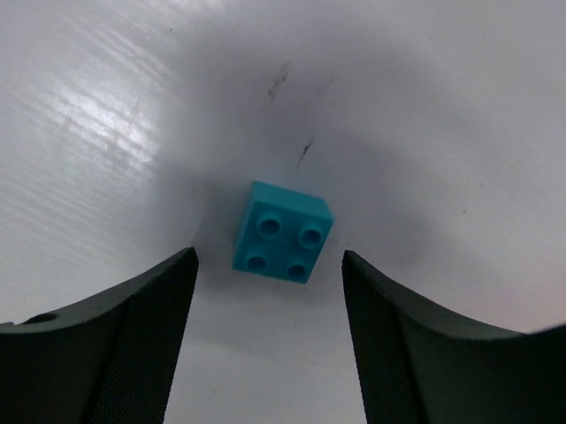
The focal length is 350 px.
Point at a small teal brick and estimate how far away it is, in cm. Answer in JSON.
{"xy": [286, 224], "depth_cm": 12.9}
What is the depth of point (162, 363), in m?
0.109
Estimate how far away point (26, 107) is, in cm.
12.0
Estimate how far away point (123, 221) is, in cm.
14.2
